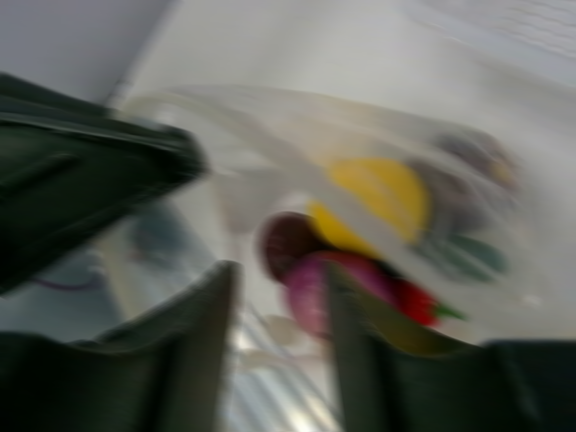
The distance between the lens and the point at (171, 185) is 11.1 cm.
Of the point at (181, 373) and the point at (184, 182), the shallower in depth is the point at (181, 373).
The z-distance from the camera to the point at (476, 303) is 28.1 cm.
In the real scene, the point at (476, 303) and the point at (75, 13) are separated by 70.3 cm, point to point.
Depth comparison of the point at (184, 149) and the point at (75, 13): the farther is the point at (75, 13).
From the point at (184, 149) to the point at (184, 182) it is 1.1 cm.
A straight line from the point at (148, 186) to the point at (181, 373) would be 6.2 cm long.
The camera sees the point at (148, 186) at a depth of 10.9 cm.
